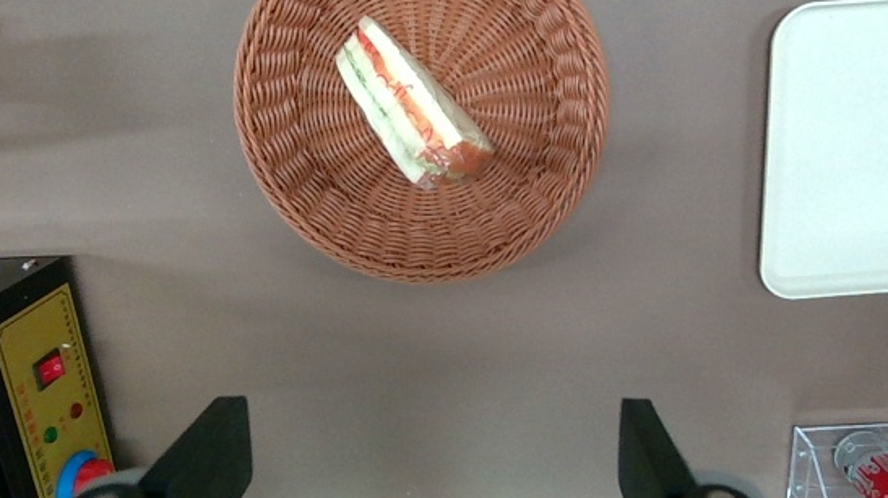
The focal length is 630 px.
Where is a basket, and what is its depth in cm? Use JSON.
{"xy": [479, 7], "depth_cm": 50.8}
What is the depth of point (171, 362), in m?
0.620
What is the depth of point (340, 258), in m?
0.527
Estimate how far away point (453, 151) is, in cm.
42.9
